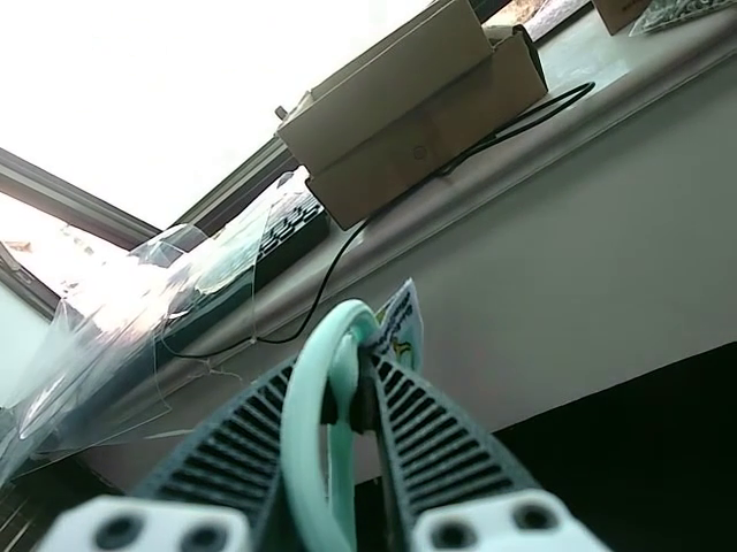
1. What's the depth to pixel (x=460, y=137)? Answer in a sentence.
The camera sees pixel (x=460, y=137) at a depth of 375 mm.
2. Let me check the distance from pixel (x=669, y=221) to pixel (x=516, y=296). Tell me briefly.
Straight-line distance, pixel (x=669, y=221) to pixel (x=516, y=296): 126 mm.
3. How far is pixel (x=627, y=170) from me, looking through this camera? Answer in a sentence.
The z-distance from the camera to pixel (x=627, y=170) is 363 mm.
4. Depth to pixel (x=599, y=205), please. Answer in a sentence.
The image puts pixel (x=599, y=205) at a depth of 381 mm.
